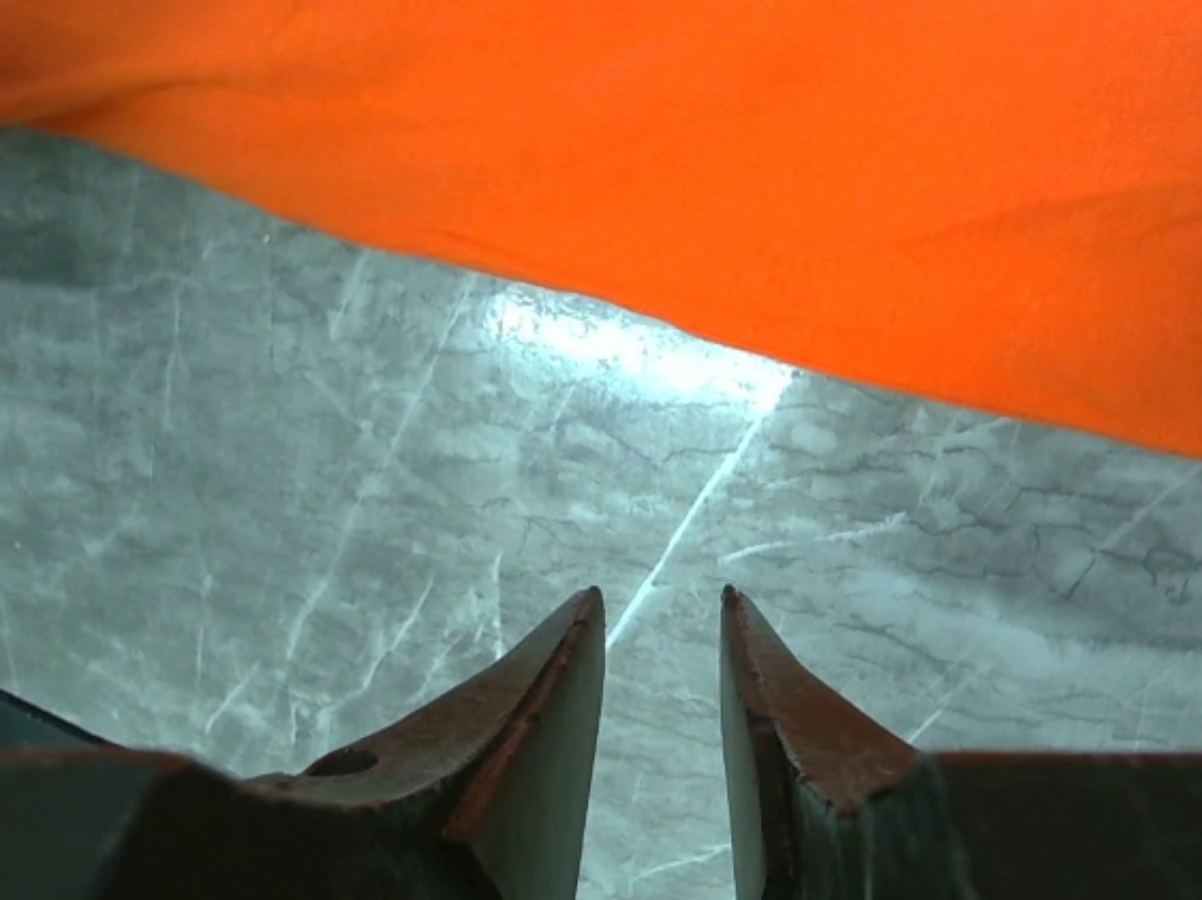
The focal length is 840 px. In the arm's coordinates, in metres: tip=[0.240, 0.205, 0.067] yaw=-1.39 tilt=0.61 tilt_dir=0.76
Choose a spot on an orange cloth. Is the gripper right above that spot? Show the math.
Orange cloth: at (1064, 212)
Going straight down, the gripper lands at: (753, 506)
Offset right in the picture ≈ 0.059 m
Offset up in the picture ≈ 0.066 m
Picture right, in the arm's axes = (cos(yaw), sin(yaw)) = (cos(-1.39), sin(-1.39)) = (0.180, -0.984)
Picture up, in the arm's axes = (-sin(yaw), cos(yaw)) = (0.984, 0.180)
Move = offset right × picture right + offset up × picture up = 0.059 × (0.180, -0.984) + 0.066 × (0.984, 0.180) = (0.076, -0.046) m
Goal = tip + move = (0.240, 0.205) + (0.076, -0.046) = (0.316, 0.159) m
Distance to move = √(0.076² + (-0.046)²) = 0.089 m
Lined up (within 0.02 m)? 0.089 ≥ 0.02, so no
